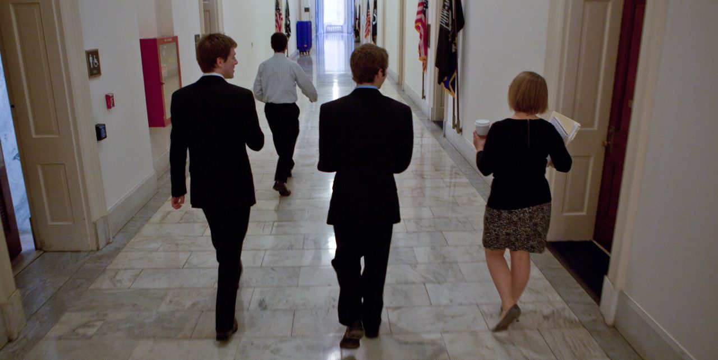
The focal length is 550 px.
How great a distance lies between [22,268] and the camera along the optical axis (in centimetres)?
390

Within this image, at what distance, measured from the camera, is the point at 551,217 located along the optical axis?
4.27 meters

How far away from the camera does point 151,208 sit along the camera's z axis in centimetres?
514

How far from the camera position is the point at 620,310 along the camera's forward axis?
3.05 m

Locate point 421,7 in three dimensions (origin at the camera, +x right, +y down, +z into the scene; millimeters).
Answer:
(1022, -2826, 8914)

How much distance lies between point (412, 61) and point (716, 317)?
9.43 metres

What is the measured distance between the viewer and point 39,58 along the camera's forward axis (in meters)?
3.75

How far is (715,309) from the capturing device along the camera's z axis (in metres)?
2.29

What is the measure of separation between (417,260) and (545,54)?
5.95 ft

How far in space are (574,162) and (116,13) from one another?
3.96 metres

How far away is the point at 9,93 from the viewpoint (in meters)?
3.83

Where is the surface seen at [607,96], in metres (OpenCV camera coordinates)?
(1.83, -0.61, 4.01)

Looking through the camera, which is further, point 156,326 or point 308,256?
point 308,256

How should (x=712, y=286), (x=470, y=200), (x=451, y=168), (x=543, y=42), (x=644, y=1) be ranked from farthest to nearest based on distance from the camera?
(x=451, y=168) > (x=470, y=200) > (x=543, y=42) > (x=644, y=1) > (x=712, y=286)

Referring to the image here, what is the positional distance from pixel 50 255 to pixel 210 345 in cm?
191

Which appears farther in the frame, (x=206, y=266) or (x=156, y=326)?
(x=206, y=266)

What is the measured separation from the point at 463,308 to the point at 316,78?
1132 centimetres

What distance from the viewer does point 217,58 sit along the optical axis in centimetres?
271

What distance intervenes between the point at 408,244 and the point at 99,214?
7.93 ft

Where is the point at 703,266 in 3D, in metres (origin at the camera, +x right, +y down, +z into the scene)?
(1.49, 0.38, 2.37)

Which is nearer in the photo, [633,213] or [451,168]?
[633,213]

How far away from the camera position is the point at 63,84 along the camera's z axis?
3.82 m

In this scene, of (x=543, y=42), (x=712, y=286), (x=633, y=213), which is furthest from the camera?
(x=543, y=42)
